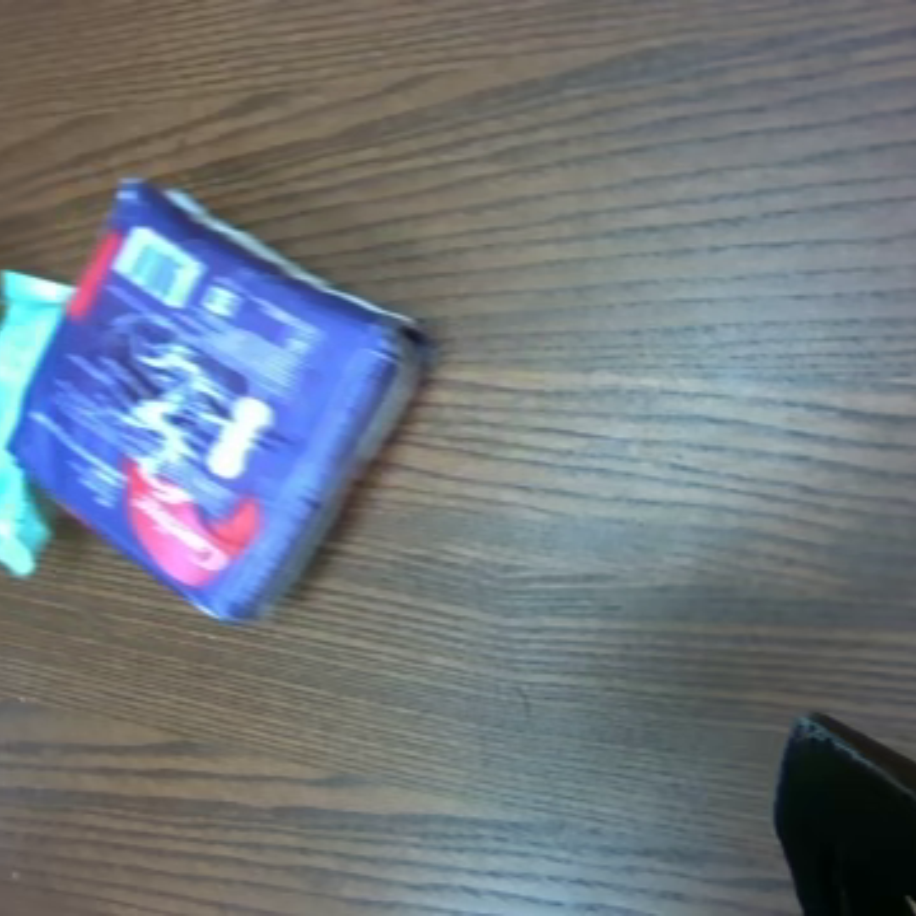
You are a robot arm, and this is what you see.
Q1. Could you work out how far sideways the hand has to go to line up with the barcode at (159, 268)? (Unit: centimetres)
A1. Left 8.2 centimetres.

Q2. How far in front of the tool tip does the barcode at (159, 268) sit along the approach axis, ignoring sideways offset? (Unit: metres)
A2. 0.235 metres.

